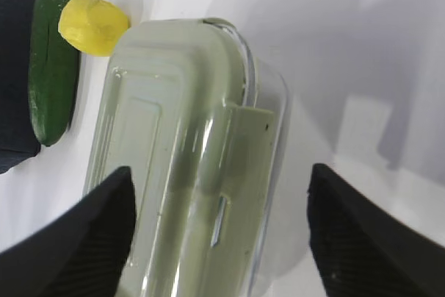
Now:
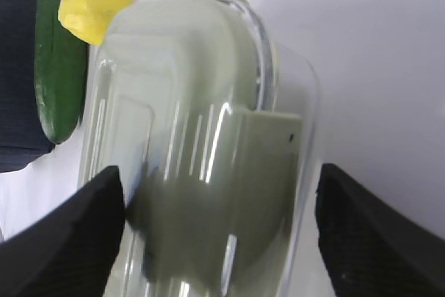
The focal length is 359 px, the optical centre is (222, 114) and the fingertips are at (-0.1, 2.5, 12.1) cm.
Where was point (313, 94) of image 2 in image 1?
[284, 98]
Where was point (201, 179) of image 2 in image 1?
[201, 156]
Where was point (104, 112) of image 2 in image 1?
[114, 111]
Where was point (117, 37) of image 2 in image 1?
[129, 50]
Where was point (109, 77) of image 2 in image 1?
[119, 82]
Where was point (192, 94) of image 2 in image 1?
[195, 95]
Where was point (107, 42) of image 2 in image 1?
[118, 53]
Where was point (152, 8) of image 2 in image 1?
[161, 28]
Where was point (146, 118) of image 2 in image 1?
[155, 114]
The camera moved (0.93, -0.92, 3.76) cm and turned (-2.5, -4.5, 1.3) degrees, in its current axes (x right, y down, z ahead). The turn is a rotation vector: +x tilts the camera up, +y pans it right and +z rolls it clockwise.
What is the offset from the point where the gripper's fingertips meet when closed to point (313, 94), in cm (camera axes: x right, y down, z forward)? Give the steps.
Same point in image 1: (284, 98)
Lens distortion: small
Without the rotation = (284, 98) rotated by (2.5, 4.5, -1.3) degrees = (313, 80)
Shift in y = 80 - 94 = -14 px
Pixels from centre = 80 - 114 = -34 px
Depth = (focal length × move down - pixels from centre × move ahead) / shift = (359 × (-0.92) - (-34) × 3.76) / (-14) = (-330.28 - (-127.84)) / (-14) = -202.44 / (-14) = 14.5 cm
Right of the camera = (x - centre x) × depth / focal length = (313 - 222) × 14.5 / 359 = 3.7 cm
Down from the camera = (y - centre y) × depth / focal length = (94 - 114) × 14.5 / 359 = -0.8 cm
Offset = (right, down, depth) - fingertips = (3.7, -0.8, 14.5) - (-0.1, 2.5, 12.1) = (3.8, -3.3, 2.4) cm
Is that point where the fingertips would close? no
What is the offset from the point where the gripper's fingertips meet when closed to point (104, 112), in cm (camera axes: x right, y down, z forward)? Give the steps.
Same point in image 1: (114, 111)
Lens distortion: small
Without the rotation = (114, 111) rotated by (2.5, 4.5, -1.3) degrees = (144, 98)
Shift in x = 144 - 104 = 40 px
Pixels from centre = 144 - 222 = -78 px
Depth = (focal length × move right - pixels from centre × move ahead) / shift = (359 × 0.93 - (-78) × 3.76) / 40 = (333.87 - (-293.28)) / 40 = 627.15 / 40 = 15.7 cm
Right of the camera = (x - centre x) × depth / focal length = (104 - 222) × 15.7 / 359 = -5.2 cm
Down from the camera = (y - centre y) × depth / focal length = (112 - 114) × 15.7 / 359 = -0.1 cm
Offset = (right, down, depth) - fingertips = (-5.2, -0.1, 15.7) - (-0.1, 2.5, 12.1) = (-5.1, -2.6, 3.6) cm
Is that point where the fingertips would close? no
